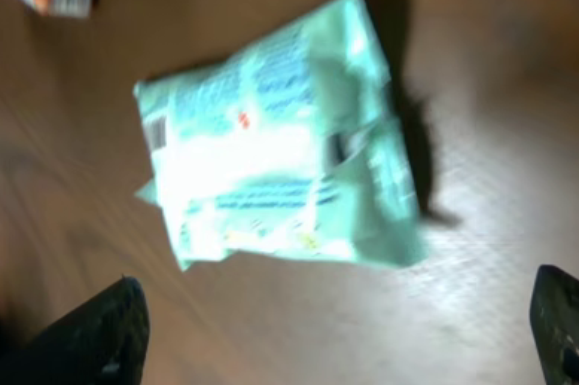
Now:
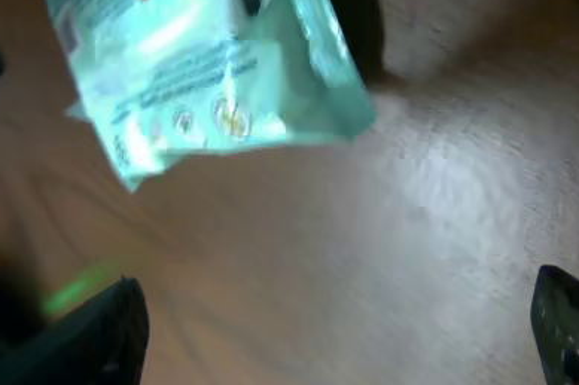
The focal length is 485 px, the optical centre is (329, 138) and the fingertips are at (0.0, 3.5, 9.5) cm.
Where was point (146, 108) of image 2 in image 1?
[222, 209]
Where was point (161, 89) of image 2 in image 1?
[241, 199]
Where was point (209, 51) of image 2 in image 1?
[295, 181]
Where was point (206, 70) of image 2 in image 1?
[290, 195]
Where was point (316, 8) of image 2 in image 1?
[389, 161]
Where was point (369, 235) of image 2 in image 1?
[401, 343]
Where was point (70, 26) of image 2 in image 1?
[162, 129]
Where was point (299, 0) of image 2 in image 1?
[378, 153]
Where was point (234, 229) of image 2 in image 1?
[272, 318]
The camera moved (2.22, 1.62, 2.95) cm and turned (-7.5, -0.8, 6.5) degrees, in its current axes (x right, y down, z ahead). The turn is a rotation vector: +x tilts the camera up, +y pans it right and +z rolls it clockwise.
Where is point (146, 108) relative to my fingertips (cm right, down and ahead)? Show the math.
Match in image 1: (222, 209)
Lens distortion: small
With the camera's turn undone = (222, 209) rotated by (7.5, 0.8, -6.5) degrees = (235, 156)
Disparity in x = 235 − 146 = 89 px
Pixels from centre = 235 − 329 = -94 px
Depth = (focal length × move right − pixels from centre × move ahead) ÷ disparity = (485 × 2.22 − (-94) × 2.95) ÷ 89 = (1076.7 − (-277.3)) ÷ 89 = 1354 ÷ 89 = 15.2 cm
Right of the camera = (x − centre x) × depth ÷ focal length = (146 − 329) × 15.2 ÷ 485 = -5.7 cm
Down from the camera = (y − centre y) × depth ÷ focal length = (108 − 138) × 15.2 ÷ 485 = -0.9 cm
From the fingertips = (right, down, depth) − fingertips = (-5.7, -0.9, 15.2) − (0.0, 3.5, 9.5) = (-5.7, -4.4, 5.7) cm
Would closing now pinch that exact spot? no
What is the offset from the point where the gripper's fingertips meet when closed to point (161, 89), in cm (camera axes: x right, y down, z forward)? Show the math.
Match in image 1: (241, 199)
Lens distortion: small
With the camera's turn undone = (241, 199) rotated by (7.5, 0.8, -6.5) degrees = (253, 144)
Disparity in x = 253 − 161 = 92 px
Pixels from centre = 253 − 329 = -76 px
Depth = (focal length × move right − pixels from centre × move ahead) ÷ disparity = (485 × 2.22 − (-76) × 2.95) ÷ 92 = (1076.7 − (-224.2)) ÷ 92 = 1300.9 ÷ 92 = 14.1 cm
Right of the camera = (x − centre x) × depth ÷ focal length = (161 − 329) × 14.1 ÷ 485 = -4.9 cm
Down from the camera = (y − centre y) × depth ÷ focal length = (89 − 138) × 14.1 ÷ 485 = -1.4 cm
From the fingertips = (right, down, depth) − fingertips = (-4.9, -1.4, 14.1) − (0.0, 3.5, 9.5) = (-4.9, -4.9, 4.6) cm
Would closing now pinch that exact spot? no
